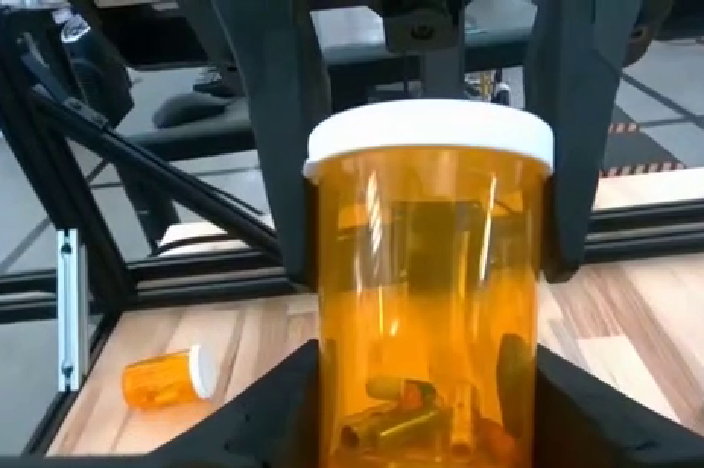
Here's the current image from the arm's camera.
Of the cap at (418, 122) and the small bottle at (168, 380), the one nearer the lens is the cap.
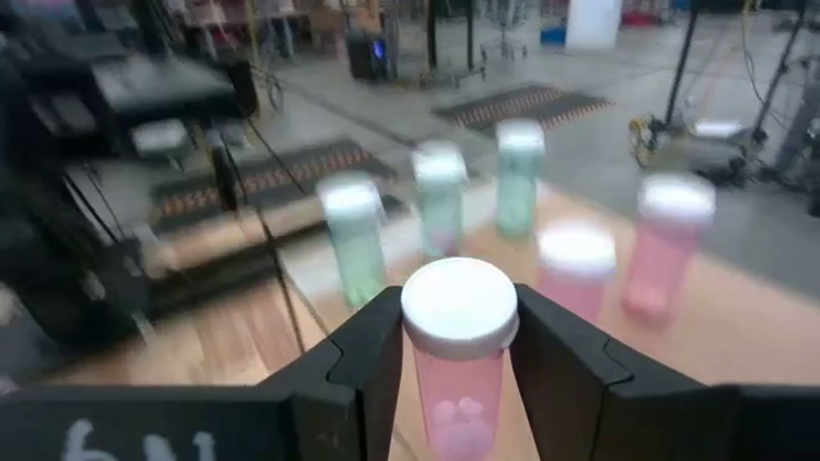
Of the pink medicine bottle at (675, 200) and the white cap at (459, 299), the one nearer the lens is the white cap.
